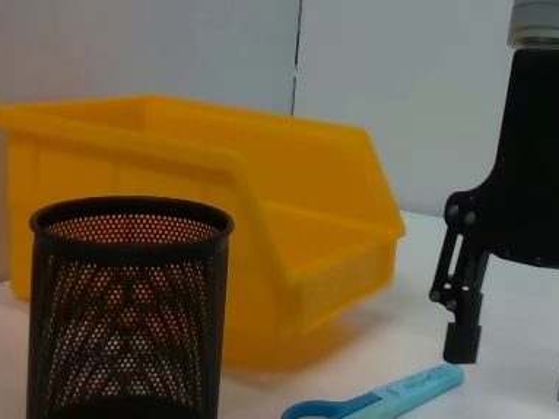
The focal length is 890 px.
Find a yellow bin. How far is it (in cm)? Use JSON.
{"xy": [301, 184], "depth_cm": 59.3}
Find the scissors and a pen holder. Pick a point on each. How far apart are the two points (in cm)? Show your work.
Scissors: at (367, 413), depth ~ 43.2 cm
Pen holder: at (129, 269), depth ~ 34.1 cm
Difference across the image ~ 12.5 cm
Depth difference = 43.2 - 34.1 = 9.1 cm
Total distance = sqrt(difference across the image**2 + depth difference**2) = sqrt(12.5**2 + 9.1**2) = 15.5 cm
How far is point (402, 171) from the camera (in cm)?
89.9
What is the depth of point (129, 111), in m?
0.63
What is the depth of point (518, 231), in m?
0.37
